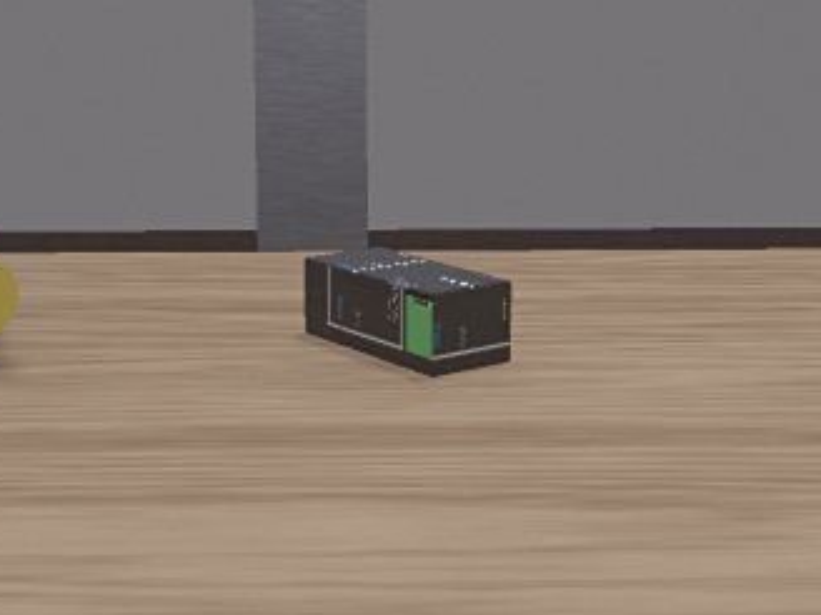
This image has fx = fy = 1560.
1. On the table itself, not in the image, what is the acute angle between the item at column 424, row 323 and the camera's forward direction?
37 degrees
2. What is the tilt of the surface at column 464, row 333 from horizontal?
90 degrees
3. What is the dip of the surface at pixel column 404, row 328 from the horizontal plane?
90 degrees
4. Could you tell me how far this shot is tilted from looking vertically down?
77 degrees
